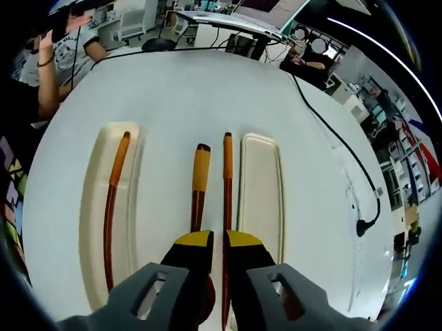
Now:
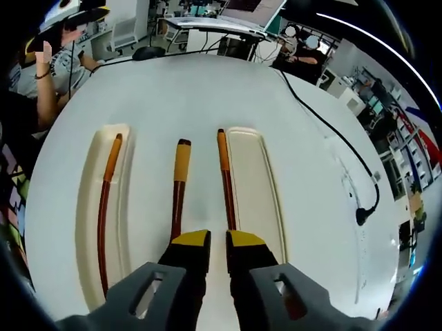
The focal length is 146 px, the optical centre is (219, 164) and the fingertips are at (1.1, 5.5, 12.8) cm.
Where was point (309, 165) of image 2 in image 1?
[316, 176]
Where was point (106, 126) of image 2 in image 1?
[111, 123]
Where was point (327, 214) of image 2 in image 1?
[329, 223]
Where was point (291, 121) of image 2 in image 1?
[302, 130]
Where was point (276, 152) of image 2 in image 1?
[288, 162]
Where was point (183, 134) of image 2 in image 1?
[195, 137]
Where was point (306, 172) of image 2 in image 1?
[314, 182]
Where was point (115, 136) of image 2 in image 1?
[122, 134]
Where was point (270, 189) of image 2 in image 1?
[278, 197]
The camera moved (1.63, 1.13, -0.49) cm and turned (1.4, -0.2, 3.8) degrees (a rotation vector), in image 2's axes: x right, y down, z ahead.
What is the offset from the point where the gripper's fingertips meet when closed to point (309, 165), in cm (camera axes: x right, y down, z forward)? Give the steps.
Same point in image 1: (316, 176)
Lens distortion: too large to triangulate
Depth ≈ 19.9 cm
Right of the camera ≈ 14.2 cm
Down from the camera ≈ 0.2 cm
Offset = (right, down, depth) − fingertips = (14.2, 0.2, 19.9) − (1.1, 5.5, 12.8) = (13.1, -5.3, 7.1) cm
Between the fingers? no
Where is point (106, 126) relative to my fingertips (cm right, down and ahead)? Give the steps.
Same point in image 1: (111, 123)
Lens distortion: too large to triangulate
Depth ≈ 13.4 cm
Right of the camera ≈ -13.8 cm
Down from the camera ≈ -4.7 cm
Offset = (right, down, depth) − fingertips = (-13.8, -4.7, 13.4) − (1.1, 5.5, 12.8) = (-14.9, -10.2, 0.6) cm
Between the fingers? no
